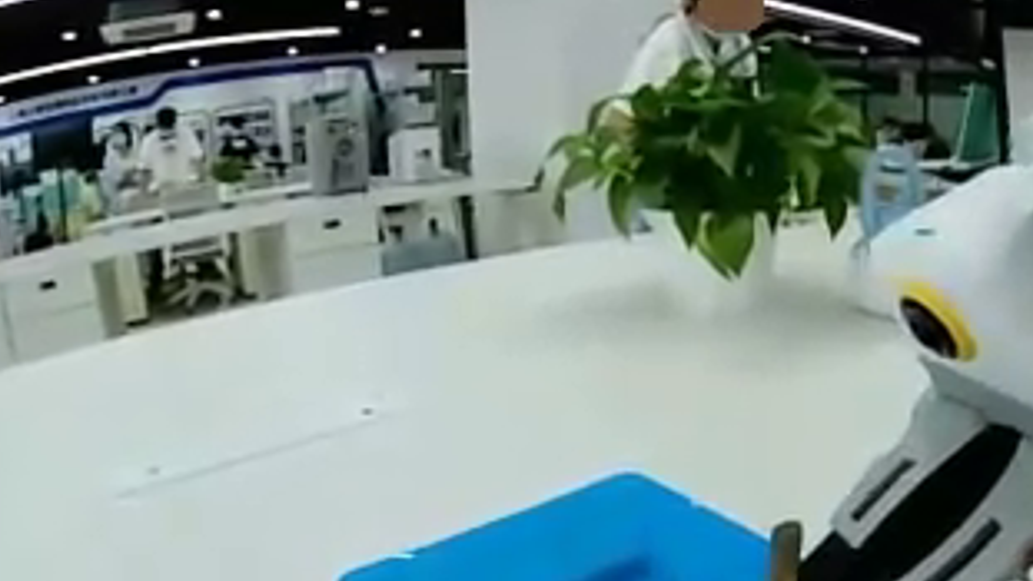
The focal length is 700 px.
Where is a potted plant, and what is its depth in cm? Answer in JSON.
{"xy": [735, 147], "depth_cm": 70.3}
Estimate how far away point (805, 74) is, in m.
0.762
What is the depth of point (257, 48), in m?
4.582
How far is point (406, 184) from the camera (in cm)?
333.0
